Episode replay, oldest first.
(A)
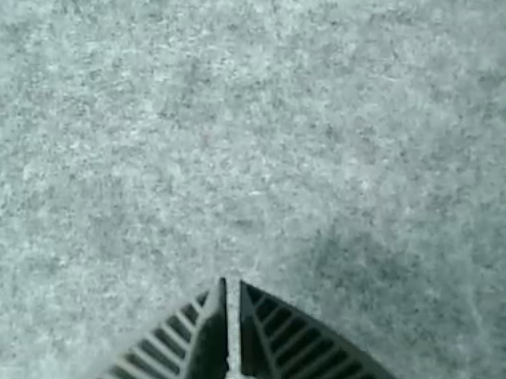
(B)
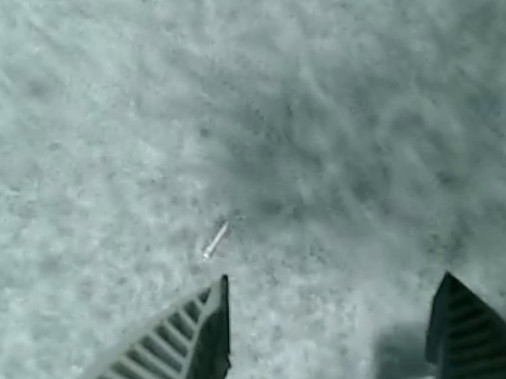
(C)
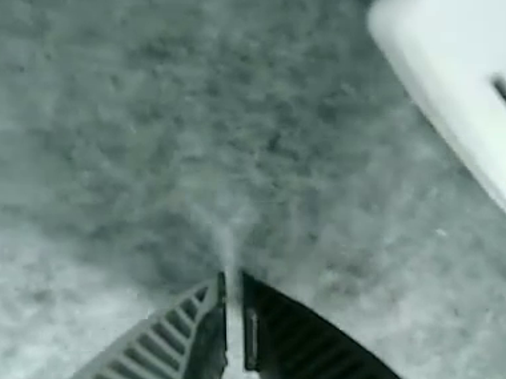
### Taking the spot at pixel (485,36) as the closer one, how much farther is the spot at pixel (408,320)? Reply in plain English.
The spot at pixel (408,320) is farther from the camera than the spot at pixel (485,36) by 40 mm.

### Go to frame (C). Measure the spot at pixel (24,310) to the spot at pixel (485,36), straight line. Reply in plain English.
The distance from the spot at pixel (24,310) to the spot at pixel (485,36) is 86 mm.

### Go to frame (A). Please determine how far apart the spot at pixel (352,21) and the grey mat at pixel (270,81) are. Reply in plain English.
The straight-line distance between the spot at pixel (352,21) and the grey mat at pixel (270,81) is 26 mm.

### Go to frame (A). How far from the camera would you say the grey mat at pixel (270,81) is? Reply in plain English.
The z-distance from the camera to the grey mat at pixel (270,81) is 157 mm.

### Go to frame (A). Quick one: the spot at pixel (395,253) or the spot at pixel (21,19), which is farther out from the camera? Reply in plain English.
Of the spot at pixel (21,19) and the spot at pixel (395,253), the one with the larger depth is the spot at pixel (21,19).

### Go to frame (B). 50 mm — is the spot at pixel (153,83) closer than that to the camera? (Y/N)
N

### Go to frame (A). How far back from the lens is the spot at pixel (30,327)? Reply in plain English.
The distance from the camera to the spot at pixel (30,327) is 154 mm.

